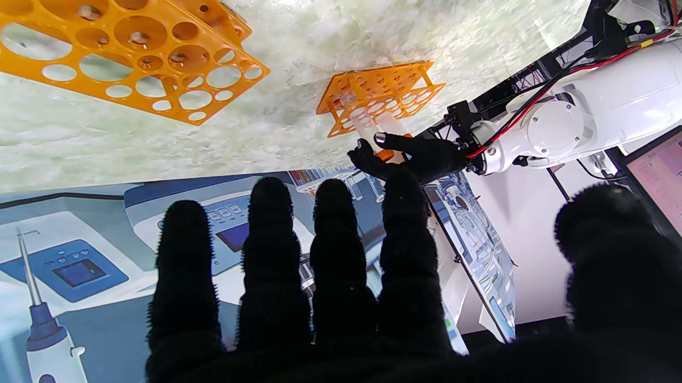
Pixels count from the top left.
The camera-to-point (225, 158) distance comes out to 51.9 centimeters.
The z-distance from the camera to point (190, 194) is 68.9 centimeters.
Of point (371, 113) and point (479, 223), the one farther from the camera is point (479, 223).
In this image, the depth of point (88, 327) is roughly 43.9 centimeters.
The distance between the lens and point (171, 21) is 18.3 centimeters.
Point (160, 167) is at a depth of 44.9 centimeters.
